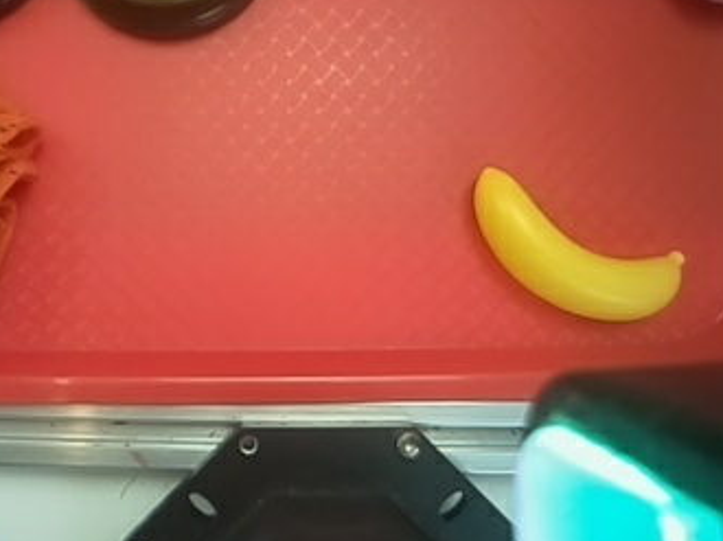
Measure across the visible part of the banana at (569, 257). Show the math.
Physical size ≈ 9.1 cm
Opposite edges: (476, 214), (669, 303)
Size in pixels = √((669 − 476)² + (303 − 214)²) = 213 px
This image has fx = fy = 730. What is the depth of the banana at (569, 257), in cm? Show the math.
Depth = focal length × physical size / size in pixels = 730 × 9.1 / 213 = 31.2 cm
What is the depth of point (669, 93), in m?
0.321
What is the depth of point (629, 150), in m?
0.319
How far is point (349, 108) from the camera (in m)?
0.316
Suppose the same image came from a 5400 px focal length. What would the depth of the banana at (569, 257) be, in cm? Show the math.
Depth = focal length × physical size / size in pixels = 5400 × 9.1 / 213 = 230.7 cm
